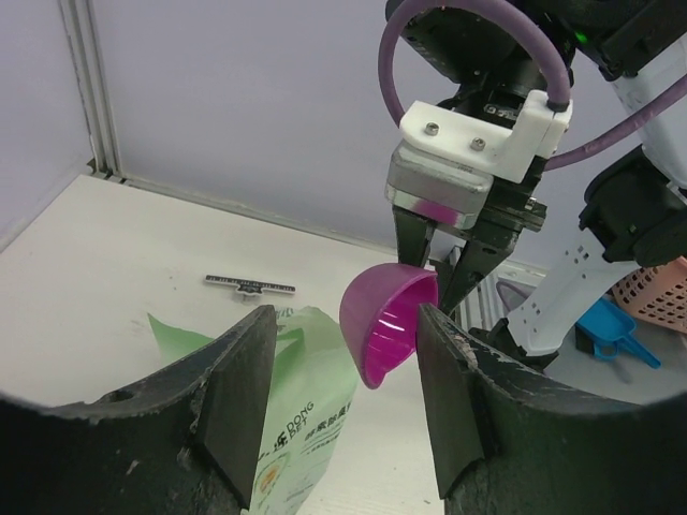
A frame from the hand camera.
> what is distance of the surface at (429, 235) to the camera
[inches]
10 inches or so.
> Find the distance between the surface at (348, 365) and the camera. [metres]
It's roughly 0.38 metres from the lens.
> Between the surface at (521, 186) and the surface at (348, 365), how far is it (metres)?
Around 0.26 metres.
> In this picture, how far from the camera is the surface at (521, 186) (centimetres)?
17 centimetres from the camera.
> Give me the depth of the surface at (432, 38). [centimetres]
I'd estimate 21 centimetres.
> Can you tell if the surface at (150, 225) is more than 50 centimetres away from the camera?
Yes.
